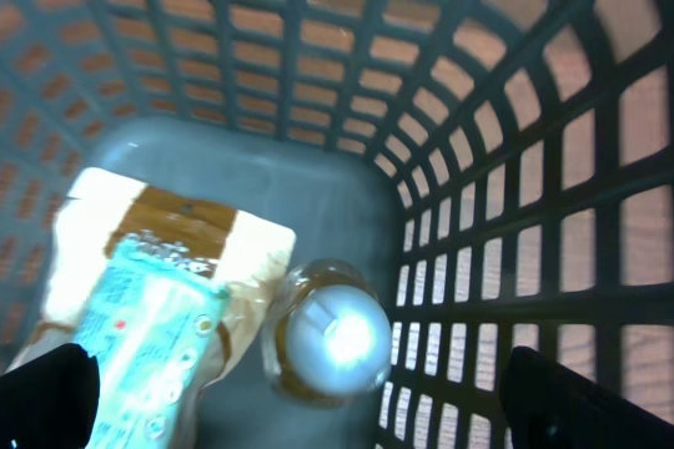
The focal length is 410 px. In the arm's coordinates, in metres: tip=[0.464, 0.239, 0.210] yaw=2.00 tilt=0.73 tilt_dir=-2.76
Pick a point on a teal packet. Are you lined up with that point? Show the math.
Teal packet: pixel (147, 343)
Spot straight below the gripper: (278, 361)
Offset right in the image ≈ -0.070 m
Offset up in the image ≈ 0.003 m
Image right, in the arm's axes = (cos(yaw), sin(yaw)) = (cos(2.00), sin(2.00)) = (-0.416, 0.909)
Image up, in the arm's axes = (-sin(yaw), cos(yaw)) = (-0.909, -0.416)
Move = offset right · image right + offset up · image up = -0.070 · (-0.416, 0.909) + 0.003 · (-0.909, -0.416) = (0.026, -0.065) m
Target = tip + move = (0.464, 0.239) + (0.026, -0.065) = (0.490, 0.174) m
Distance to move = √(0.026² + (-0.065)²) = 0.070 m
Lined up (within 0.02 m)? 0.070 ≥ 0.02, so no
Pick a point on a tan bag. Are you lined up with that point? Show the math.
Tan bag: pixel (180, 231)
Spot straight below the gripper: (278, 361)
Offset right in the image ≈ -0.063 m
Offset up in the image ≈ 0.075 m
Image right, in the arm's axes = (cos(yaw), sin(yaw)) = (cos(2.00), sin(2.00)) = (-0.416, 0.909)
Image up, in the arm's axes = (-sin(yaw), cos(yaw)) = (-0.909, -0.416)
Move = offset right · image right + offset up · image up = -0.063 · (-0.416, 0.909) + 0.075 · (-0.909, -0.416) = (-0.042, -0.088) m
Target = tip + move = (0.464, 0.239) + (-0.042, -0.088) = (0.422, 0.151) m
Distance to move = √((-0.042)² + (-0.088)²) = 0.098 m
Lined up (within 0.02 m)? 0.098 ≥ 0.02, so no
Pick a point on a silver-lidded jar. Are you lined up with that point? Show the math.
Silver-lidded jar: pixel (332, 337)
Spot straight below the gripper: (278, 361)
Offset right in the image ≈ 0.015 m
Offset up in the image ≈ 0.007 m
Image right, in the arm's axes = (cos(yaw), sin(yaw)) = (cos(2.00), sin(2.00)) = (-0.416, 0.909)
Image up, in the arm's axes = (-sin(yaw), cos(yaw)) = (-0.909, -0.416)
Move = offset right · image right + offset up · image up = 0.015 · (-0.416, 0.909) + 0.007 · (-0.909, -0.416) = (-0.013, 0.011) m
Target = tip + move = (0.464, 0.239) + (-0.013, 0.011) = (0.451, 0.250) m
Distance to move = √((-0.013)² + 0.011²) = 0.017 m
Lined up (within 0.02 m)? 0.017 < 0.02, so yes
